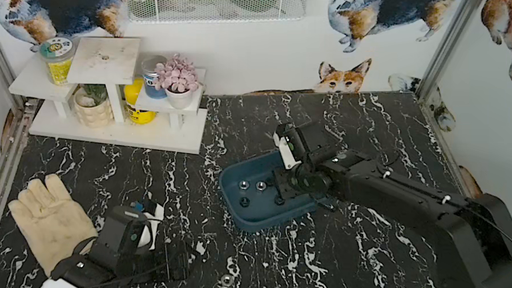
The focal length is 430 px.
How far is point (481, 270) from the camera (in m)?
0.483
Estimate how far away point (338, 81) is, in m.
1.250
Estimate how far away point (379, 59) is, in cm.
119.0
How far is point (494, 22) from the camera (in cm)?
99.1
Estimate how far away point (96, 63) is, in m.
0.996
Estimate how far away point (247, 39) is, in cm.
112.7
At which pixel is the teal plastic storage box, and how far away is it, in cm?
(251, 194), 103.0 cm
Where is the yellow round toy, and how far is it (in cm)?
(132, 91), 107.1 cm
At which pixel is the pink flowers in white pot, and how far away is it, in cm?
(177, 76), 91.5 cm
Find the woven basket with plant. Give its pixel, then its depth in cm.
(93, 108), 110.5 cm
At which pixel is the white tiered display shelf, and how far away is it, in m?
(104, 101), 1.108 m
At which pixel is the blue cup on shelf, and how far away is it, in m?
(149, 63), 0.985 m
